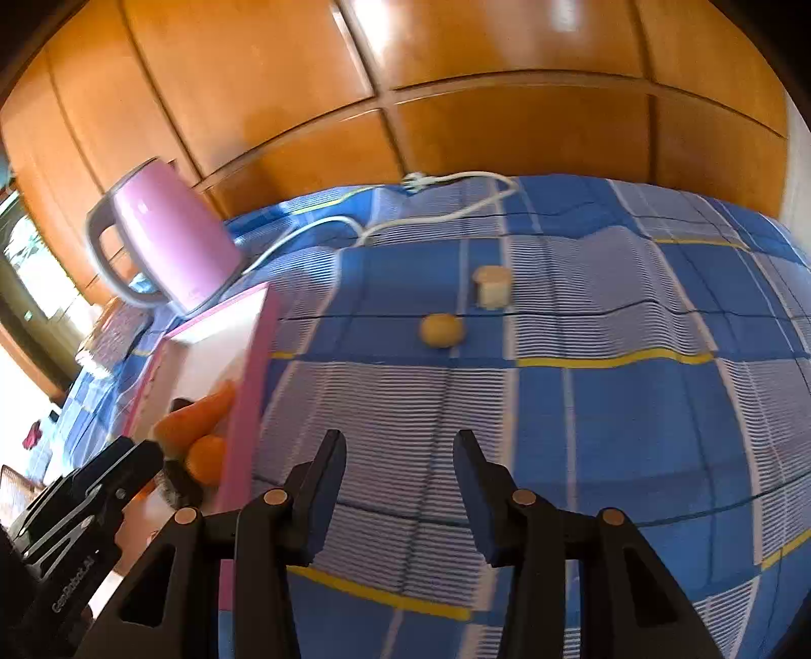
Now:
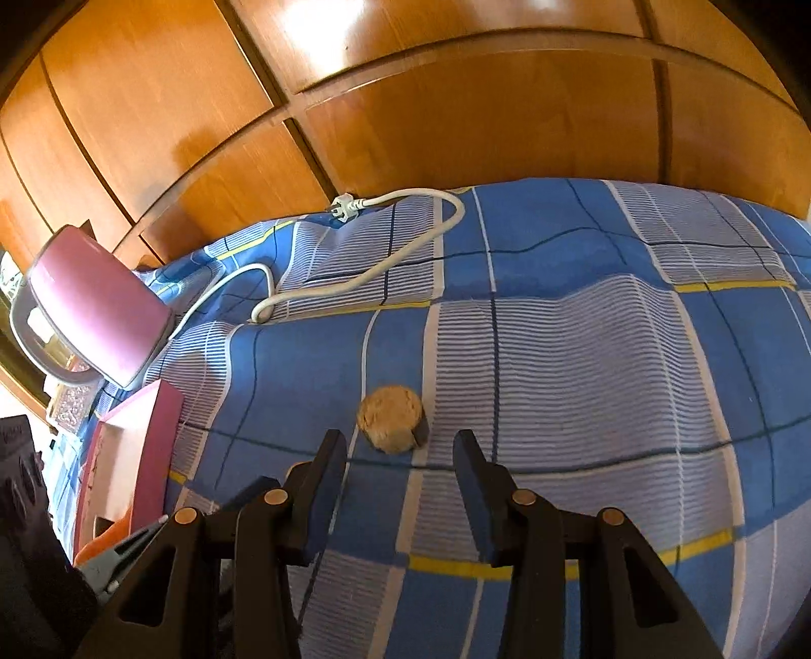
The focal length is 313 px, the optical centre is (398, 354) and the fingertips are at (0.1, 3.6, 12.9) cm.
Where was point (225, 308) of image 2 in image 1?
[318, 241]
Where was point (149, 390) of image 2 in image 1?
[253, 292]
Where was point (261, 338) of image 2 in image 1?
[369, 254]
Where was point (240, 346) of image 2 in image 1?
[349, 259]
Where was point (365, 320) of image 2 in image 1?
[453, 244]
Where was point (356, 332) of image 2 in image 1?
[447, 252]
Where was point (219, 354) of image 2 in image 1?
[323, 267]
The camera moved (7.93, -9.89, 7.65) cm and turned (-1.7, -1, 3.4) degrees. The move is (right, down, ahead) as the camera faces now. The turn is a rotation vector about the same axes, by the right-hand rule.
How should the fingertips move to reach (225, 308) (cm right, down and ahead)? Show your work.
In image 1: (318, 241)
Lens distortion: too large to triangulate
Estimated depth ≈ 29.0 cm
Right of the camera ≈ -18.2 cm
Down from the camera ≈ -4.8 cm
From the fingertips = (right, down, depth) − fingertips = (-18.2, -4.8, 29.0) − (0.1, 3.6, 12.9) = (-18.3, -8.4, 16.1) cm
Is that point where the fingertips would close? no
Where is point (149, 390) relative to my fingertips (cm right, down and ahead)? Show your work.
In image 1: (253, 292)
Lens distortion: too large to triangulate
Estimated depth ≈ 23.1 cm
Right of the camera ≈ -24.2 cm
Down from the camera ≈ 3.5 cm
From the fingertips = (right, down, depth) − fingertips = (-24.2, 3.5, 23.1) − (0.1, 3.6, 12.9) = (-24.3, -0.1, 10.2) cm
Is that point where the fingertips would close? no
